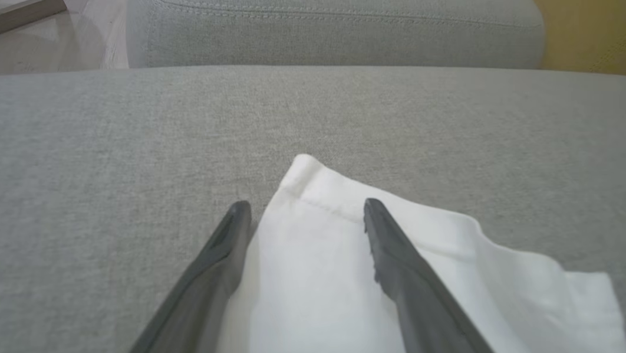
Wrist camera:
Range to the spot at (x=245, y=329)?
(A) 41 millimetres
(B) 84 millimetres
(B) 84 millimetres

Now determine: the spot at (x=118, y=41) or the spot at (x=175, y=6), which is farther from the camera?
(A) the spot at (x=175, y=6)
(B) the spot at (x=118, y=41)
(B) the spot at (x=118, y=41)

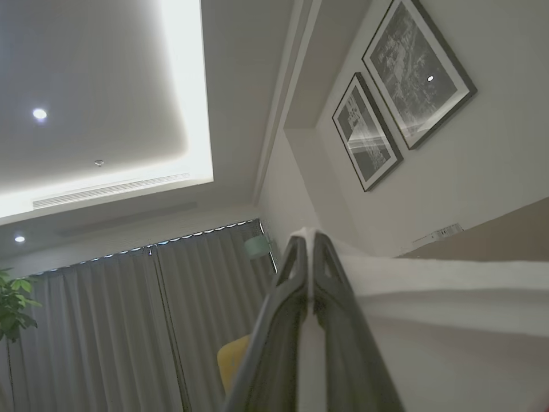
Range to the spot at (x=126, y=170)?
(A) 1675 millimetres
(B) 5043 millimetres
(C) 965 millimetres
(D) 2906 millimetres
(D) 2906 millimetres

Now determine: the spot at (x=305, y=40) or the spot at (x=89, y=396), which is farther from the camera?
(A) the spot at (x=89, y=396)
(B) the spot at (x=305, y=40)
(A) the spot at (x=89, y=396)

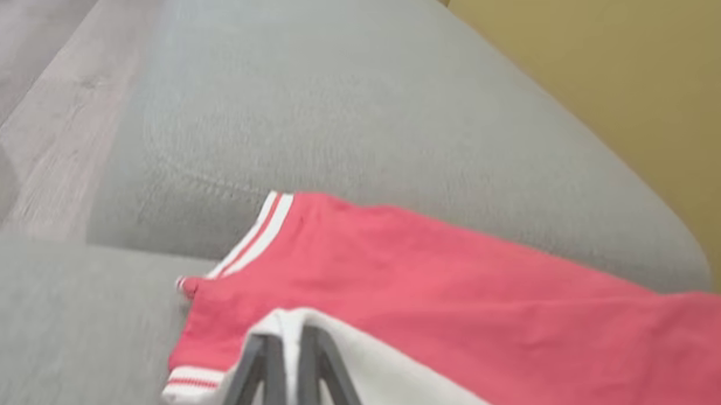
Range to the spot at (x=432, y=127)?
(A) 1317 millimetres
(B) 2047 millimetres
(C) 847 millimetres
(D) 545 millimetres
(D) 545 millimetres

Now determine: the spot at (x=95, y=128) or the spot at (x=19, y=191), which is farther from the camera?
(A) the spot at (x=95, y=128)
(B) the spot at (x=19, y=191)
(A) the spot at (x=95, y=128)

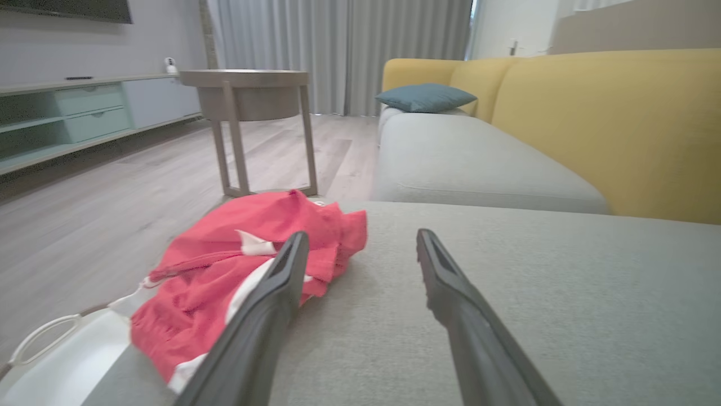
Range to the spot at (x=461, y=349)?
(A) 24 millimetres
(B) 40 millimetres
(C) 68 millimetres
(C) 68 millimetres

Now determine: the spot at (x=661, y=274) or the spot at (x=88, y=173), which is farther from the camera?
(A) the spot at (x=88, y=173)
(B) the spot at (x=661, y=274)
(A) the spot at (x=88, y=173)

